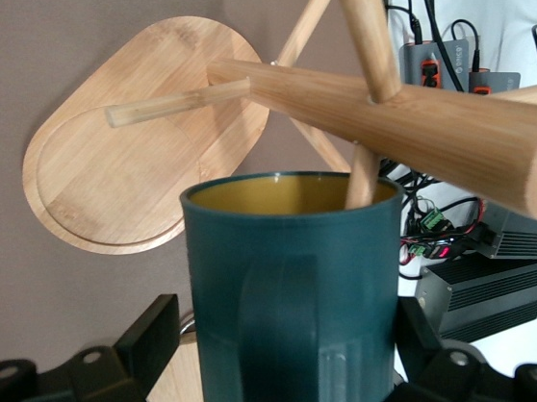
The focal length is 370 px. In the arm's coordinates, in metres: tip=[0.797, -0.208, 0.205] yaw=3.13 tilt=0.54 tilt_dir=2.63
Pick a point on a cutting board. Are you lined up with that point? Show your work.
Cutting board: at (103, 185)
Where the gripper would land: (193, 183)
Offset right in the image ≈ -0.070 m
Offset up in the image ≈ 0.011 m
Image right, in the arm's axes = (cos(yaw), sin(yaw)) = (cos(3.13), sin(3.13)) = (-1.000, 0.012)
Image up, in the arm's axes = (-sin(yaw), cos(yaw)) = (-0.012, -1.000)
Move = offset right × image right + offset up × image up = -0.070 × (-1.000, 0.012) + 0.011 × (-0.012, -1.000) = (0.070, -0.012) m
Goal = tip + move = (0.797, -0.208) + (0.070, -0.012) = (0.867, -0.220) m
Length of the move = √(0.070² + (-0.012)²) = 0.071 m
Lined up (within 0.02 m)? 0.071 ≥ 0.02, so no
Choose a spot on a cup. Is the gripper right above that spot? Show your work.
Cup: at (294, 271)
Where the gripper would land: (193, 183)
Offset right in the image ≈ -0.016 m (measured in the arm's xy plane; from this camera angle, the point appears right of the landing spot)
Offset up in the image ≈ 0.054 m (measured in the arm's xy plane; from this camera angle, the point appears below the landing spot)
Image right, in the arm's axes = (cos(yaw), sin(yaw)) = (cos(3.13), sin(3.13)) = (-1.000, 0.012)
Image up, in the arm's axes = (-sin(yaw), cos(yaw)) = (-0.012, -1.000)
Move = offset right × image right + offset up × image up = -0.016 × (-1.000, 0.012) + 0.054 × (-0.012, -1.000) = (0.015, -0.054) m
Goal = tip + move = (0.797, -0.208) + (0.015, -0.054) = (0.812, -0.262) m
Length of the move = √(0.015² + (-0.054)²) = 0.056 m
Lined up (within 0.02 m)? 0.056 ≥ 0.02, so no
